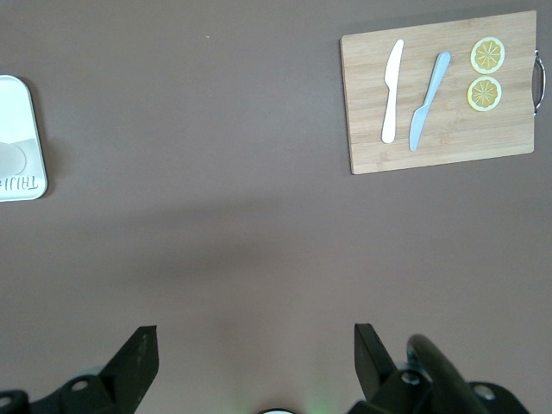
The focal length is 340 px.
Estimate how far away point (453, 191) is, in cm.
62.5
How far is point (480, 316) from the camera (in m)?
0.67
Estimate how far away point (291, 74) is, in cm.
58.9
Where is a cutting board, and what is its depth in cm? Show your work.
Pixel: (459, 134)
Endpoints: (346, 104), (531, 82)
Span in the image = √((531 - 346)² + (104 - 82)²) = 186 px
Physical span ≈ 32.6 cm
Distance = focal length × physical span / span in the image = 340 × 32.6 / 186 = 59.6 cm
